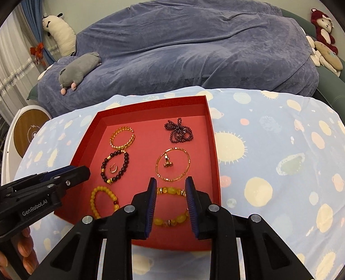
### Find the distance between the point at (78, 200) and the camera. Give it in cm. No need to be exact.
around 20 centimetres

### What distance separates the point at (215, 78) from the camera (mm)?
around 681 millimetres

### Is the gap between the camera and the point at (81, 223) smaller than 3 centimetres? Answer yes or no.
no

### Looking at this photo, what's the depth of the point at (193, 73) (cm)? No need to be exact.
around 69 centimetres

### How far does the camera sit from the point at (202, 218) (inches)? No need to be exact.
around 3 inches

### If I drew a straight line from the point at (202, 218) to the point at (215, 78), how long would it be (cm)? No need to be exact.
around 75 centimetres

